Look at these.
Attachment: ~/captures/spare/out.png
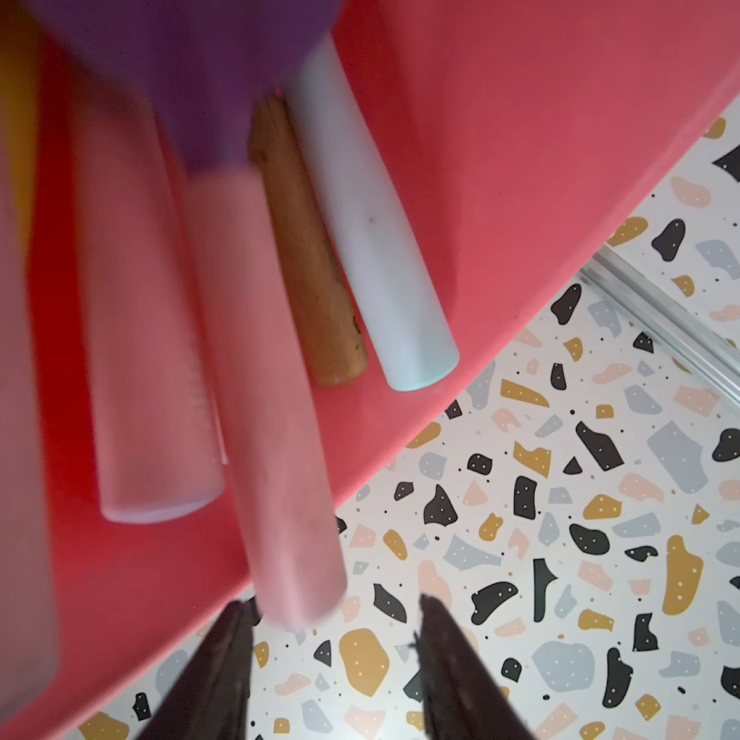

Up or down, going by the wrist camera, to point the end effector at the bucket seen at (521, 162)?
Up from the camera's view.
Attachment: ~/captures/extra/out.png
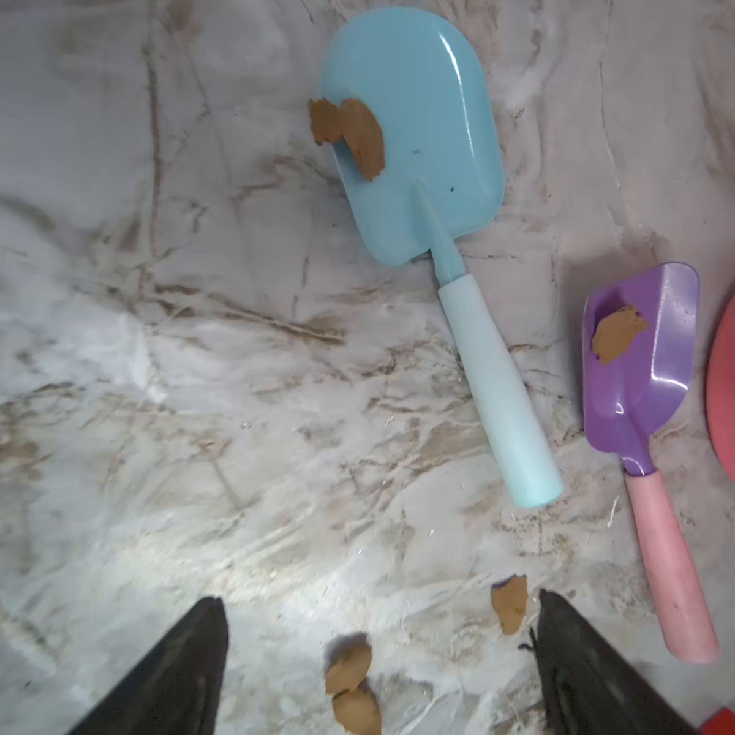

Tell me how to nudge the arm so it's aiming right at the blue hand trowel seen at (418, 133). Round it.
The offset is 2 centimetres to the right and 10 centimetres up.
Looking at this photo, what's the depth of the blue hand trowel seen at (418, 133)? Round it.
18 centimetres, roughly.
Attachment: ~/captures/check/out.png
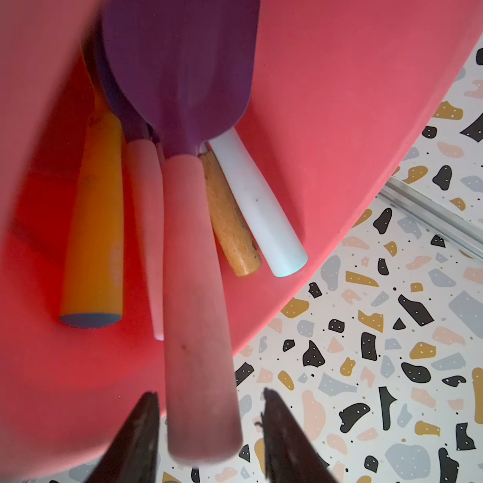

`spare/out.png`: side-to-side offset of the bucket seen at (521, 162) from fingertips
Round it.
6 centimetres to the right, approximately.
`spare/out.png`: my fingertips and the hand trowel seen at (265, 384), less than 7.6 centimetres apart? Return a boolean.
True
